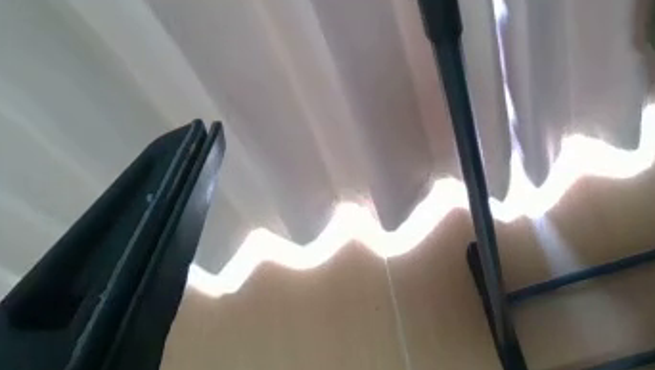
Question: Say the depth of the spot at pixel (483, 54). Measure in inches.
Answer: 32.6

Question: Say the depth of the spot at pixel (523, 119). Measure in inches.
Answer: 37.6

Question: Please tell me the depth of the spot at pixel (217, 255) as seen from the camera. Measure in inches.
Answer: 49.4

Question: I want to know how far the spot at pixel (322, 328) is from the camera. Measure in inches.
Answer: 44.7

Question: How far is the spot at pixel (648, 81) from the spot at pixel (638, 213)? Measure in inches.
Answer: 9.4

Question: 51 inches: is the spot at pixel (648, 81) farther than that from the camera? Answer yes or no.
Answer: no

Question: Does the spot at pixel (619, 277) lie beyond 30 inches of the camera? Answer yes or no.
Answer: yes

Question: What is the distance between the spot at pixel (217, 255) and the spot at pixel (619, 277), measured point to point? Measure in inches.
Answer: 29.6

